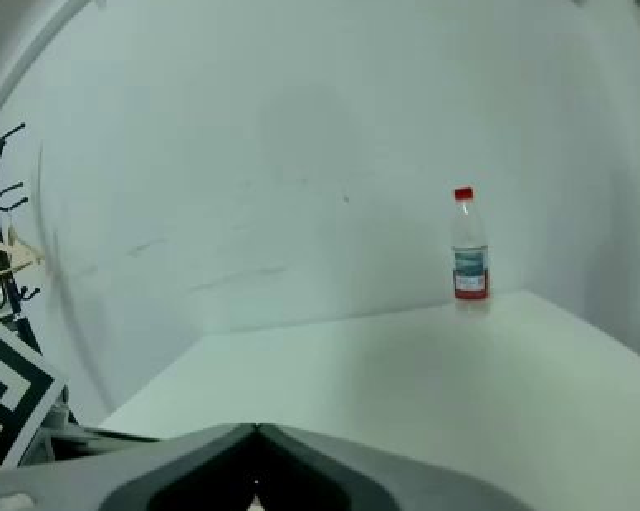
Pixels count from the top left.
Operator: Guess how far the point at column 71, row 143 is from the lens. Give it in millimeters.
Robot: ~590 millimeters
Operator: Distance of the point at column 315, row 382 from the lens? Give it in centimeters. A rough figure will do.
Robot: ~34 centimeters
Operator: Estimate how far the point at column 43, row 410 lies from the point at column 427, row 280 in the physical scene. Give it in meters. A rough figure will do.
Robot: ~0.60 meters
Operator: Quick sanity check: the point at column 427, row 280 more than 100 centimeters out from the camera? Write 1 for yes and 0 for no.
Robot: 0
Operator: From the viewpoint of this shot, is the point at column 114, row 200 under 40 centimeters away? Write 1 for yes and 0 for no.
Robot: 0
